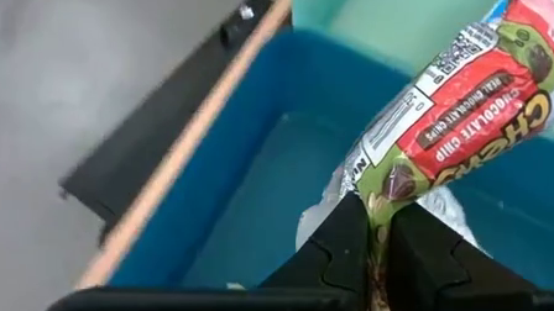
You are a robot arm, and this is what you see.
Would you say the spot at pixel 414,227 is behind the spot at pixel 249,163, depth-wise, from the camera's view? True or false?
False.
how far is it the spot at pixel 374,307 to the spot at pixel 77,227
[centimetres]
~114.7cm.
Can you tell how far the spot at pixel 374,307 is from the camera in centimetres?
~9.0cm.
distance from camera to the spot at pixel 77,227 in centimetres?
~109.5cm.
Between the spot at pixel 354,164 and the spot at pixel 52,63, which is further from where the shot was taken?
The spot at pixel 52,63.
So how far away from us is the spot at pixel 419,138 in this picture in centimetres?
~8.5cm.
